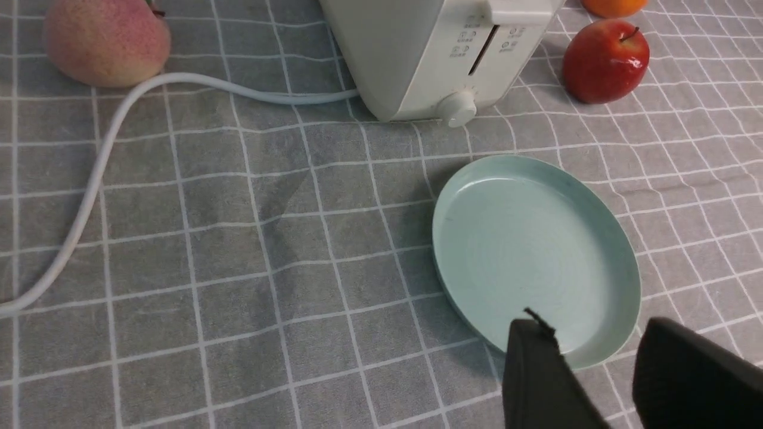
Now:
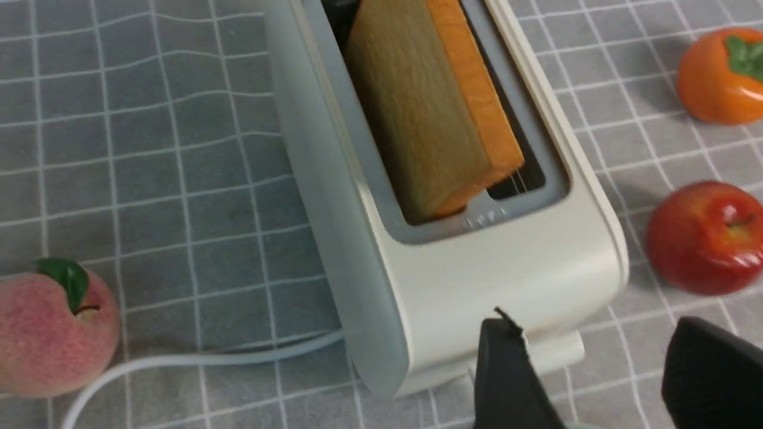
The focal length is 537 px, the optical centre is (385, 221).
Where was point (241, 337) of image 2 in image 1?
[264, 86]
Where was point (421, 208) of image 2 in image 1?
out of view
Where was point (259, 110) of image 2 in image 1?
out of view
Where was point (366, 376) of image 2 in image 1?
[377, 94]
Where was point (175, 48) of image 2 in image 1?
out of view
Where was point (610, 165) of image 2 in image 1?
hidden
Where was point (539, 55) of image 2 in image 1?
out of view
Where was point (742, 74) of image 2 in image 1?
out of view
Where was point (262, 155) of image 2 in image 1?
out of view
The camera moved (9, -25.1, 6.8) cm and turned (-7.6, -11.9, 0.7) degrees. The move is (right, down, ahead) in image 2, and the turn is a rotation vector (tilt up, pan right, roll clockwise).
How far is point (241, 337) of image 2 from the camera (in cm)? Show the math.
Same point in image 1: (264, 86)
Lens distortion: small
Corrected for the turn = (264, 86) rotated by (7.6, 11.9, -0.7) degrees = (373, 12)
Disparity in y = 12 - 337 = -325 px
Pixels from centre = 12 - 221 = -209 px
Depth = (focal length * move down - pixels from centre * move ahead) / disparity = (537 * (-25.1) - (-209) * 6.8) / (-325) = (-13478.7 - (-1421.2)) / (-325) = -12057.5 / (-325) = 37.1 cm
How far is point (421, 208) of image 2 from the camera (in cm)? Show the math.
Same point in image 1: out of view, so can't triangulate
Depth ~ 25.8 cm
